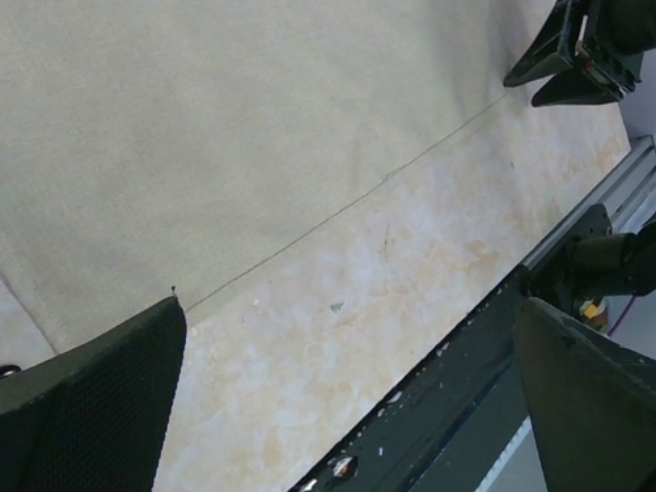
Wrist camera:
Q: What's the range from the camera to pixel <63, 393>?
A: It's roughly 8.8 cm from the lens.
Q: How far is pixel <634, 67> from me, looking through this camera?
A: The depth is 48.5 cm.
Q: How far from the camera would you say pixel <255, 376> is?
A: It's roughly 34.4 cm from the lens.
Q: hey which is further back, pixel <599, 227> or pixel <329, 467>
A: It would be pixel <599, 227>.
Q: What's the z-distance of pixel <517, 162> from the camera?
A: 54.9 cm.
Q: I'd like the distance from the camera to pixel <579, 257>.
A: Somewhere near 55.6 cm.
